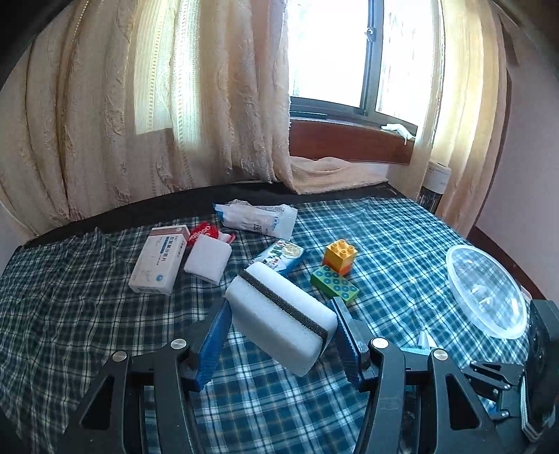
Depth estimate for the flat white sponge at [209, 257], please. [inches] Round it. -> 10
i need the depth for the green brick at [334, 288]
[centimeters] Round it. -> 26
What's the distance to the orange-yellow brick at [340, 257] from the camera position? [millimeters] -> 269
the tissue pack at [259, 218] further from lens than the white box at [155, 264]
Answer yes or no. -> Yes
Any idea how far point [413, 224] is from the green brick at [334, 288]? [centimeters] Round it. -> 31
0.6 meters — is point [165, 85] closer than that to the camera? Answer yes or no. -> Yes
